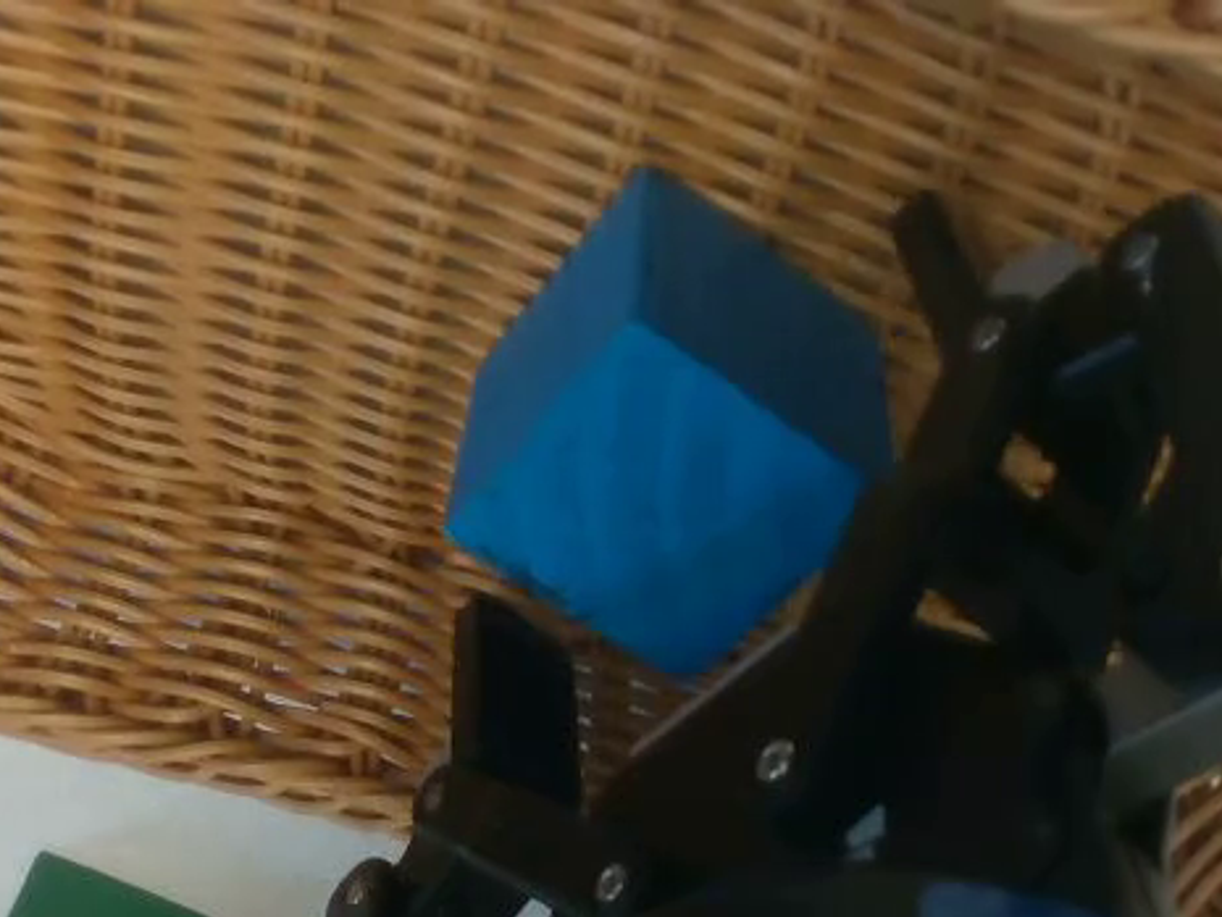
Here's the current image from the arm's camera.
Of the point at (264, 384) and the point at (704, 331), the point at (264, 384) is lower.
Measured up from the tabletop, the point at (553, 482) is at 6.6 centimetres.
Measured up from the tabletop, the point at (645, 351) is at 7.4 centimetres.
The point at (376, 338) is 1.7 centimetres above the tabletop.
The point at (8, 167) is 1.5 centimetres above the tabletop.
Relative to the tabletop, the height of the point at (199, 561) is 2.8 centimetres.
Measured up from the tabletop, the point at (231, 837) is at 0.0 centimetres.
